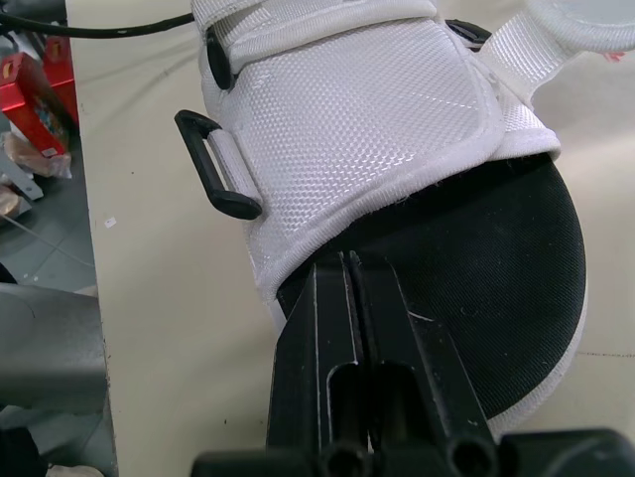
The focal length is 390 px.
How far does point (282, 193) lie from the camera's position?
10.0cm

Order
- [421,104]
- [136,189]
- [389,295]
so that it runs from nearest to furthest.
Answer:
1. [389,295]
2. [421,104]
3. [136,189]

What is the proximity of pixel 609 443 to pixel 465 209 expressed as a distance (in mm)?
67

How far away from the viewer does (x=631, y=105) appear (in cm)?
16.6

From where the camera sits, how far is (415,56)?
110 millimetres

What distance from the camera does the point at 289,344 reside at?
0.220 feet

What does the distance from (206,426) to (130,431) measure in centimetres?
2.3

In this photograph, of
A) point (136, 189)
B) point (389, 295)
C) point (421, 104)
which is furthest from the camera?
point (136, 189)

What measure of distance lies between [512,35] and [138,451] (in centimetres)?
17.6

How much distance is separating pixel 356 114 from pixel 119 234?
0.375 feet

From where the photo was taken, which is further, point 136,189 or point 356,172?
point 136,189

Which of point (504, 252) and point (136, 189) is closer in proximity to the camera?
point (504, 252)

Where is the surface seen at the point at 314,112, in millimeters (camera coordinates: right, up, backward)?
(-1, 34, -104)

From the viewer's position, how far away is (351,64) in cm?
11.1

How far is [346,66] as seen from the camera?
0.11 m

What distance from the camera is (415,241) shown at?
0.10 metres

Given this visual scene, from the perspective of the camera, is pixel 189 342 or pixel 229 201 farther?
pixel 189 342

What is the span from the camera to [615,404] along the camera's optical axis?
104 millimetres

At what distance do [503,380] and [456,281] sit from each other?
0.081ft

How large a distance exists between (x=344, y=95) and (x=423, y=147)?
28 millimetres

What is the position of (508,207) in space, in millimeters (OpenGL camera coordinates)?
(53, 9, -106)

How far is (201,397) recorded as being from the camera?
11.7 cm

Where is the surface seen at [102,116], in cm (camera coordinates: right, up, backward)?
(-11.8, 6.8, -21.0)
